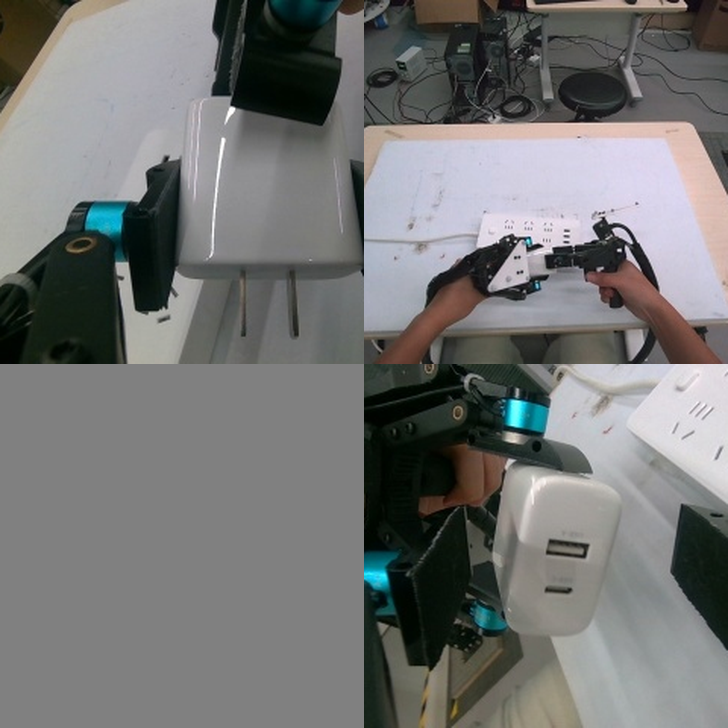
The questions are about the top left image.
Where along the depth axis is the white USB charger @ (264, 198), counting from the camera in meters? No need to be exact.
0.08 meters or so.

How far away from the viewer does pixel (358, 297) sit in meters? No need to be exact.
I'd estimate 0.15 meters.

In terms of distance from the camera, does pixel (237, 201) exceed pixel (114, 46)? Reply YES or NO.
NO.

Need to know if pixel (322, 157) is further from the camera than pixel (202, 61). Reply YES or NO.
NO.

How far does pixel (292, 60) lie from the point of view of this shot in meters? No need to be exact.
Somewhere near 0.10 meters.

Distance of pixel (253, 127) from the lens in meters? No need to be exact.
Around 0.09 meters.

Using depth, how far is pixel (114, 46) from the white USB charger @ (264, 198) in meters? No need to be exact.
It's about 0.40 meters.

